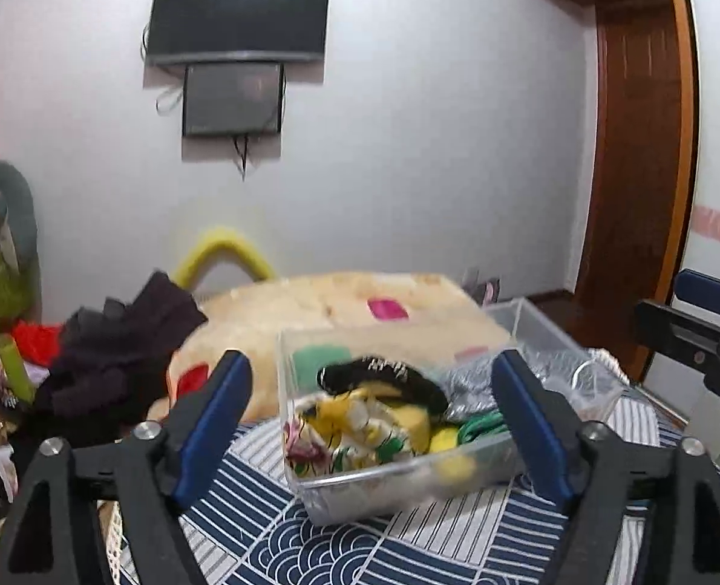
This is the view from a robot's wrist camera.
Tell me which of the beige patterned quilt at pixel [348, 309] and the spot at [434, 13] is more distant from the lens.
The spot at [434, 13].
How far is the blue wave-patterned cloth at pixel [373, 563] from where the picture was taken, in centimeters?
21.3 cm.
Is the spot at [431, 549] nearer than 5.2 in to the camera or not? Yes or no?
No.
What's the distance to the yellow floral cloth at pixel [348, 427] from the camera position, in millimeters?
217 mm.
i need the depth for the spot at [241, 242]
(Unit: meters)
1.505 m.
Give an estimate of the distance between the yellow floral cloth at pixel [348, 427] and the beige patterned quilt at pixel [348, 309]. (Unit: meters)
0.643 m.
